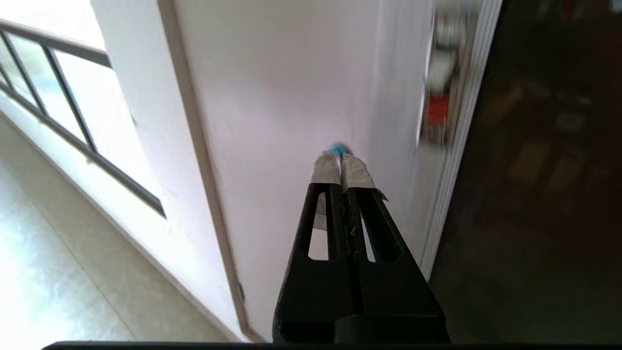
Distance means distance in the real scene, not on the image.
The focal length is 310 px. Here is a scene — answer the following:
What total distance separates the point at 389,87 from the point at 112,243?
2.268 m

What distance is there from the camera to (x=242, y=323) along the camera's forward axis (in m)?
1.335

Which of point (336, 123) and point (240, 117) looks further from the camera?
point (240, 117)

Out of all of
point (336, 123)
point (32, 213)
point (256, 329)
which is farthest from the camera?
point (32, 213)

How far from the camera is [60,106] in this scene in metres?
2.090

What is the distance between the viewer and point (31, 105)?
2.771 meters

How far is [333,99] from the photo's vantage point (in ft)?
1.719

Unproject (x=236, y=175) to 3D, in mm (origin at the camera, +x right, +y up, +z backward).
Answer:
(-201, -2, -846)

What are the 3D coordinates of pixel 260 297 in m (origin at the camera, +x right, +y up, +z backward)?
(-0.185, -0.438, -1.125)

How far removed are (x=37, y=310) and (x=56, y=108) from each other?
1345 millimetres

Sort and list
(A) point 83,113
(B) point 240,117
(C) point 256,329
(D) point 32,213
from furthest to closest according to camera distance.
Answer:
1. (D) point 32,213
2. (A) point 83,113
3. (C) point 256,329
4. (B) point 240,117

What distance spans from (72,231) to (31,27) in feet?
4.276

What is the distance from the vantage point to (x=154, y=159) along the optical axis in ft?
3.670

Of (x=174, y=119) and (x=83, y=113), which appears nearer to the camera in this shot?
(x=174, y=119)

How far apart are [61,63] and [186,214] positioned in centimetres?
119.5

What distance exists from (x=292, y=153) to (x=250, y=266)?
561 millimetres

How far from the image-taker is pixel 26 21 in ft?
5.494

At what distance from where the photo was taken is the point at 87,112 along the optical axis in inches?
67.09

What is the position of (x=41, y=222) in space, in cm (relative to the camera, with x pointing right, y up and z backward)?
(-197.9, -35.0, -229.8)

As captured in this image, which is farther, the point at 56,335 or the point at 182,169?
the point at 56,335

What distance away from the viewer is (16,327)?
5.296 ft

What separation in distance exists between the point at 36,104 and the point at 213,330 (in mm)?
2555

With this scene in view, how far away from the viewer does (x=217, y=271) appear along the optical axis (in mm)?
1197
